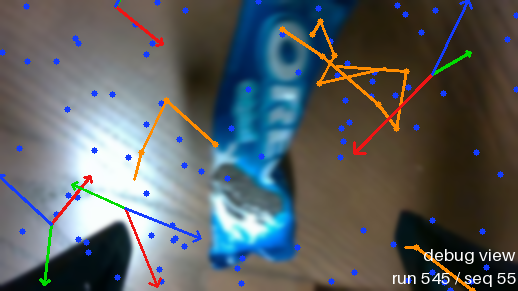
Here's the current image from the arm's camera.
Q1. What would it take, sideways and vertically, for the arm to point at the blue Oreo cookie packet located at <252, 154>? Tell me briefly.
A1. Just 2 millimeters left and 3 millimeters up.

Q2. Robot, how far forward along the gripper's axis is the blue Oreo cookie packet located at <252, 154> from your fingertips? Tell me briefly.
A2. Estimated 64 millimeters.

